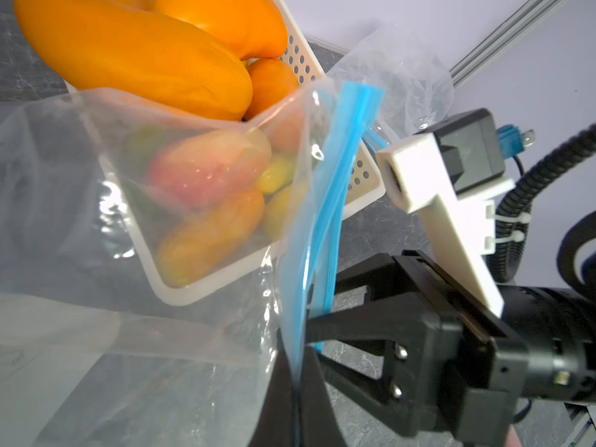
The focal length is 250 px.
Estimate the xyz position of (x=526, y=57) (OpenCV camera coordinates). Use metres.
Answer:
(0.507, -0.347, 0.572)

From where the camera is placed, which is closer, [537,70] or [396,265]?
[396,265]

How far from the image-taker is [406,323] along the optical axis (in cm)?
10.9

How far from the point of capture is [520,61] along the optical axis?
579 mm

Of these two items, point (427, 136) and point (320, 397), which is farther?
point (427, 136)

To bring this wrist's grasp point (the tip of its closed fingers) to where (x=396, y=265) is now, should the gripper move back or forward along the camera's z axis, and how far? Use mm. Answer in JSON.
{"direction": "forward", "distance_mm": 59}

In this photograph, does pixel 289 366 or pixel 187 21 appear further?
pixel 187 21

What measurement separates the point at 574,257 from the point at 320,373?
12.6cm

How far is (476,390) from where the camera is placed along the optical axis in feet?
0.329

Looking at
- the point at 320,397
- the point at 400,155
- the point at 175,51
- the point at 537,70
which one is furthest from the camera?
the point at 537,70

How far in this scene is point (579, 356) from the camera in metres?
0.118

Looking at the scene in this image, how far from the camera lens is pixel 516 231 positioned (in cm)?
12.9

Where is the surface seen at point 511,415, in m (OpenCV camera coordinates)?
(0.084, 0.071, 0.103)

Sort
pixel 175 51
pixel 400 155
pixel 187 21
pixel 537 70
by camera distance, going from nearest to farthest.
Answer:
1. pixel 400 155
2. pixel 175 51
3. pixel 187 21
4. pixel 537 70

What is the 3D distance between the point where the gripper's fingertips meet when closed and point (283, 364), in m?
0.014

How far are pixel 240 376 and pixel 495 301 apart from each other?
213 mm

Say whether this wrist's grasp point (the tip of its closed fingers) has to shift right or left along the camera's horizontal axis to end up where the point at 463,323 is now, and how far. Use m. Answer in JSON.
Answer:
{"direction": "right", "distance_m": 0.075}

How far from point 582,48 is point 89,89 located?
808 millimetres

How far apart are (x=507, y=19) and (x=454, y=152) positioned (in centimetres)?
73.7

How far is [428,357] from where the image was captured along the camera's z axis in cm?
10.8

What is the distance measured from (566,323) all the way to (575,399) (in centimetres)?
3.4

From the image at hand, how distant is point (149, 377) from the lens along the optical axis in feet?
0.673

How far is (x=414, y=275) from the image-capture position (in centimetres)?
14.0

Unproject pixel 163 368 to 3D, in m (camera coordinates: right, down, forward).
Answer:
(-0.116, 0.117, 0.212)

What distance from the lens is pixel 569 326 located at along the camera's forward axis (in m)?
0.122

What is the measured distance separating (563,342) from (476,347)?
0.052 meters

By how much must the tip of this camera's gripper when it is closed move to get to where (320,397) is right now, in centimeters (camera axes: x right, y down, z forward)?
(1.0, -0.3, -2.4)
